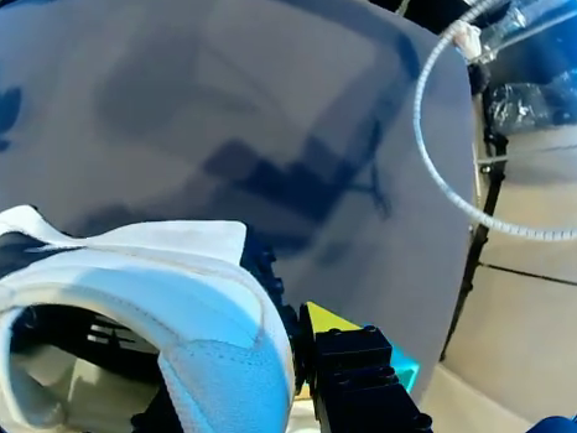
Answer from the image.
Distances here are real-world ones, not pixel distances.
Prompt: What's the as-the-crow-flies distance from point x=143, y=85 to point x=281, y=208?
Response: 11.4in.

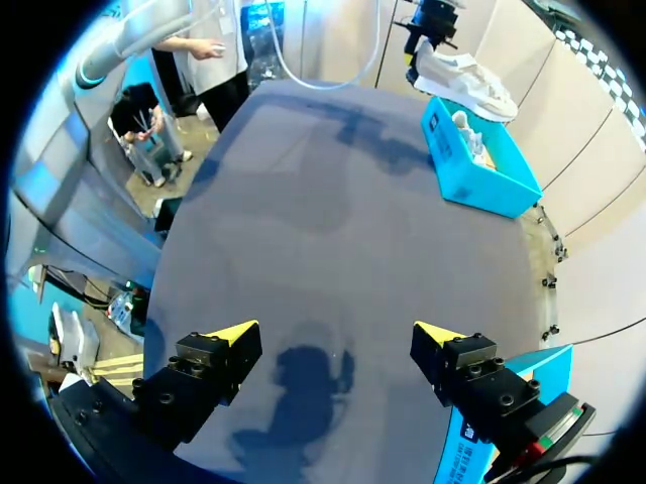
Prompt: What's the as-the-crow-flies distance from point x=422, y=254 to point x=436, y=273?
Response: 2.0in.

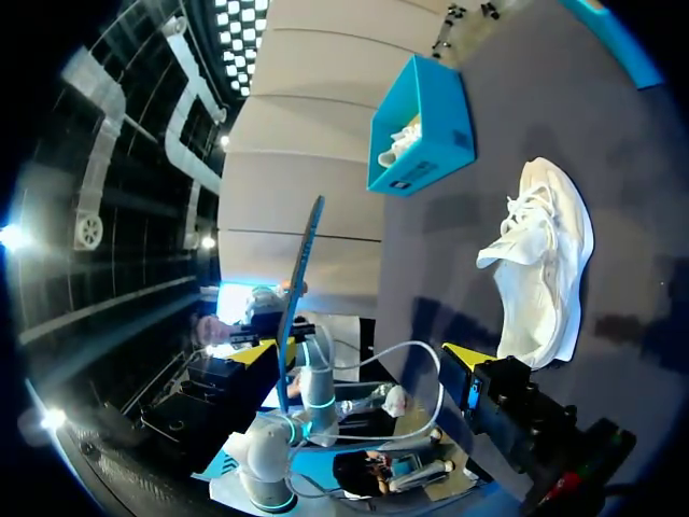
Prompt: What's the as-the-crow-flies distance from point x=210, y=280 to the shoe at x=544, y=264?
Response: 243.5in.

